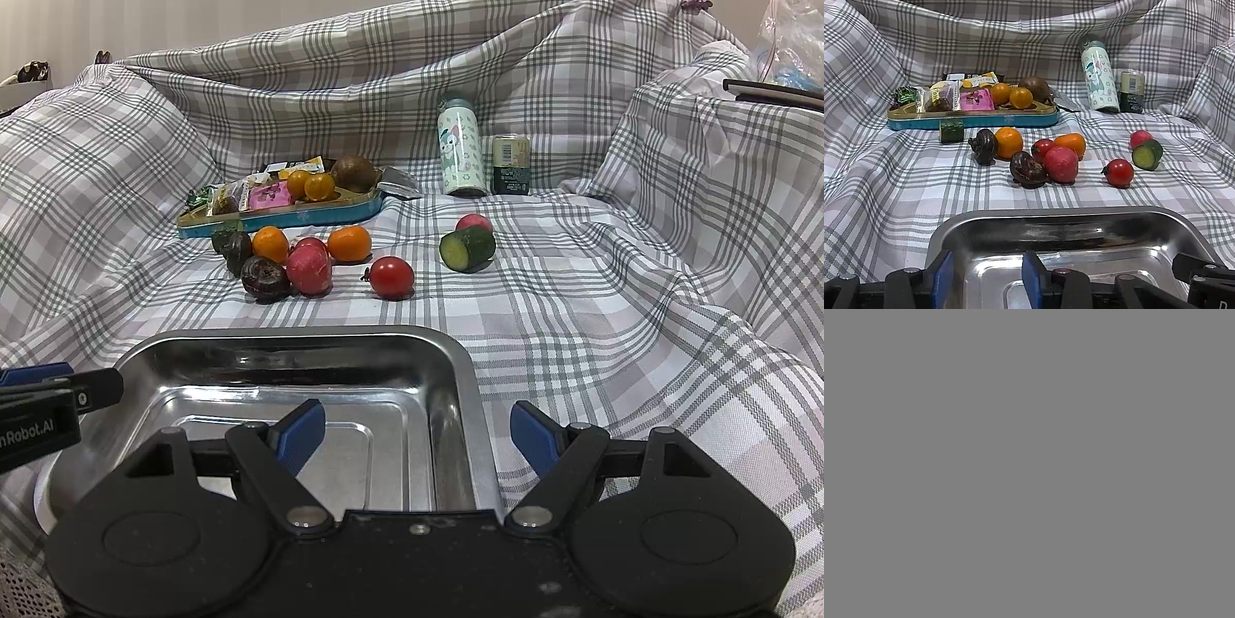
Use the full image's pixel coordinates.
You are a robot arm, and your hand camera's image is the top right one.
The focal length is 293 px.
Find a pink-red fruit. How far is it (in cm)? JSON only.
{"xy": [1059, 165], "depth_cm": 32.4}
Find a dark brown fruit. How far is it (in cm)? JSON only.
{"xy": [1027, 170], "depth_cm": 32.3}
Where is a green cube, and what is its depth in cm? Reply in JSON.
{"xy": [952, 131], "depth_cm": 42.8}
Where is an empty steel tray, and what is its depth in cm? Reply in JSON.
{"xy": [1065, 215], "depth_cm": 26.3}
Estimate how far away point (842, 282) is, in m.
0.086
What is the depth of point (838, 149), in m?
0.415
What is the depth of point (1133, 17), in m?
0.530
